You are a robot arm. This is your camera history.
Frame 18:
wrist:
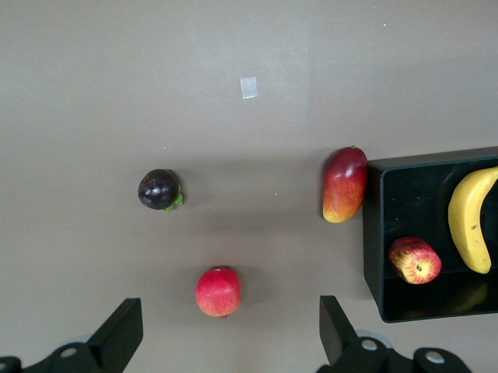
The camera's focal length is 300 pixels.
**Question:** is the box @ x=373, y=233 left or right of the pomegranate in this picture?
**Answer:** right

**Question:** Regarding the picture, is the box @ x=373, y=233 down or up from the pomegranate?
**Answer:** up

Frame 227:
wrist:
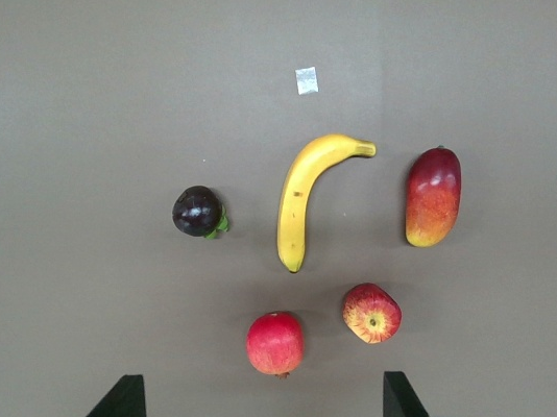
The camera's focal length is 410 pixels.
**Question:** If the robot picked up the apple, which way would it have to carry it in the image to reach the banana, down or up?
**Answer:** up

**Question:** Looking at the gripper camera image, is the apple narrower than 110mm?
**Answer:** Yep.

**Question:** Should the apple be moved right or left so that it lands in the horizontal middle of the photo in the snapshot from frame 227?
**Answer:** left

